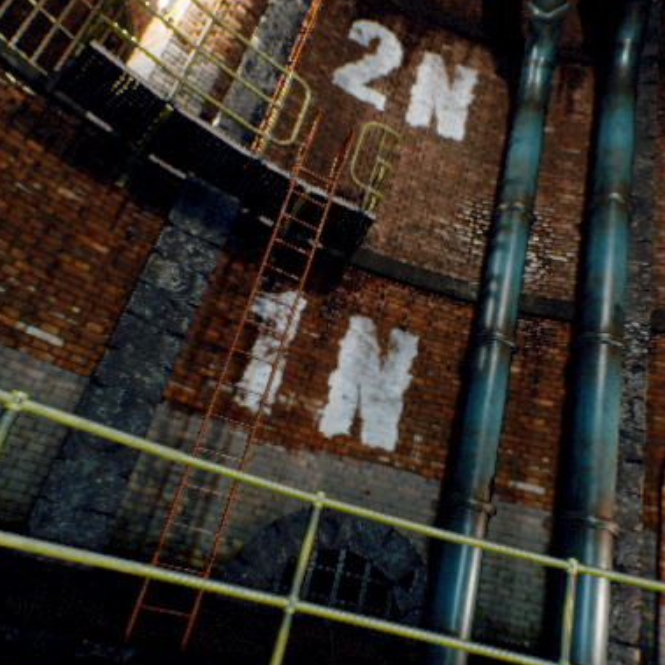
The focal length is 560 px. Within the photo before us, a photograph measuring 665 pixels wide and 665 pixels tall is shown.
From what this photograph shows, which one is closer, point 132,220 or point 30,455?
point 30,455

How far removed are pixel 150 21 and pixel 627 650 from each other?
1124cm

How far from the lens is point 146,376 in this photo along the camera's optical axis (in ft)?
19.6

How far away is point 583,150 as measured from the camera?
336 inches

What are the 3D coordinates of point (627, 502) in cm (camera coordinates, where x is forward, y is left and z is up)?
(591, -329, -190)

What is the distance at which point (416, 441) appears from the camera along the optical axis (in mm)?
6716

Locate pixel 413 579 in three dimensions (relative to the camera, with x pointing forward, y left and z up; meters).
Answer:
(5.91, -0.89, -2.67)

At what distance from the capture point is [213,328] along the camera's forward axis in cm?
663

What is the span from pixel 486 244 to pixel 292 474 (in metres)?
4.20

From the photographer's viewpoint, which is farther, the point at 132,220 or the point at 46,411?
the point at 132,220

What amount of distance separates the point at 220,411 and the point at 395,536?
7.81 ft

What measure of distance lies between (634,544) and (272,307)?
4899 mm

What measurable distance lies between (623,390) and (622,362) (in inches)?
14.8

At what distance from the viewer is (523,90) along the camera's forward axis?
28.0 feet

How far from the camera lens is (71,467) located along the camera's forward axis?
17.9 feet

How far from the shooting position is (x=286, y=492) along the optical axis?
2851 mm

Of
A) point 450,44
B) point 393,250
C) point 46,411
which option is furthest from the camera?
point 450,44

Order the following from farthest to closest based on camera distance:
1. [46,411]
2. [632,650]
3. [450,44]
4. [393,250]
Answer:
[450,44] > [393,250] > [632,650] > [46,411]

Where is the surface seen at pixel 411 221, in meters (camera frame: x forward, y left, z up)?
(7.96, -1.16, 1.56)

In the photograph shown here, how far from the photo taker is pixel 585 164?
8.39m

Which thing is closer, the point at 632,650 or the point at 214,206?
the point at 632,650

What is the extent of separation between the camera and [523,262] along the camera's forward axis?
7238 mm

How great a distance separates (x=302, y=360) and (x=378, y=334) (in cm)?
106
